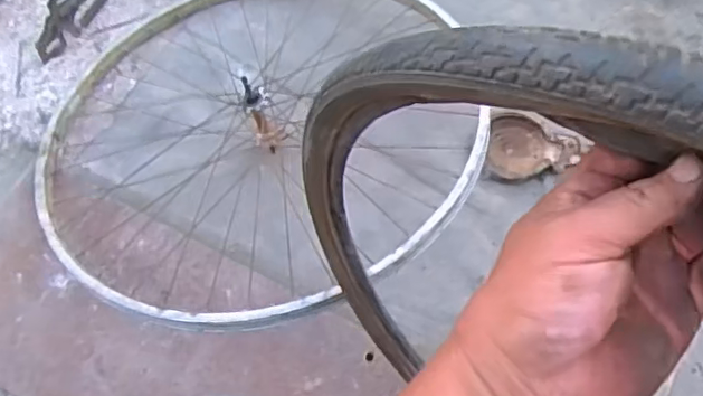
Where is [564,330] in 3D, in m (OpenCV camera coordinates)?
(0.081, 0.050, 0.253)

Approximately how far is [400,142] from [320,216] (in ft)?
1.144

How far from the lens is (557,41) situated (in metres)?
0.274

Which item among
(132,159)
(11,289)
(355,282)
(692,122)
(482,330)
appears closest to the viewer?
(692,122)

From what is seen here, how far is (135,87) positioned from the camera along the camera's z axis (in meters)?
0.974

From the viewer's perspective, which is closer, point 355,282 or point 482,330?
point 482,330

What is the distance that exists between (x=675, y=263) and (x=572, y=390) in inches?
2.96

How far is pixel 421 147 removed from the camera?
91.9 cm

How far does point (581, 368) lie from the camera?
0.861ft

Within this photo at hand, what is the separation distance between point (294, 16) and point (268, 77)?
0.120 metres

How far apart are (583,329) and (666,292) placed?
0.188ft

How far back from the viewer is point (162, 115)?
0.949 m

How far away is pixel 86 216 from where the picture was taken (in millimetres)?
854

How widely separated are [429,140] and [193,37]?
38.1cm

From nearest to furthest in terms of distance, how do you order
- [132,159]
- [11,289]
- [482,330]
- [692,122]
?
[692,122]
[482,330]
[11,289]
[132,159]

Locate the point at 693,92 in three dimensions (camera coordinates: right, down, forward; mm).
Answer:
(120, -37, 233)

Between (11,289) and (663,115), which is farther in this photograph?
(11,289)

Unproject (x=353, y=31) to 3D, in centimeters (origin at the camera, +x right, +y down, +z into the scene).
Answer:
(0.5, -24.5, 100.3)

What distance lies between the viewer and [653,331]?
0.902 ft

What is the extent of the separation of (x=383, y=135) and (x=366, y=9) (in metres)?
0.222

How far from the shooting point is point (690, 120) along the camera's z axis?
0.780 feet

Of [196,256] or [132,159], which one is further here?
[132,159]

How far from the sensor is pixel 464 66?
30.8cm
